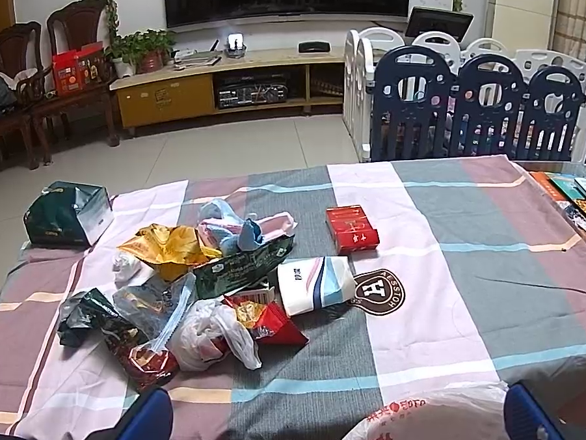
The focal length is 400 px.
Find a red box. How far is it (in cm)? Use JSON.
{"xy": [351, 228], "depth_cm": 57.6}
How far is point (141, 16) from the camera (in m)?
2.066
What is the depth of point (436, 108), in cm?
164.6
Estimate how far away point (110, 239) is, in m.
0.571
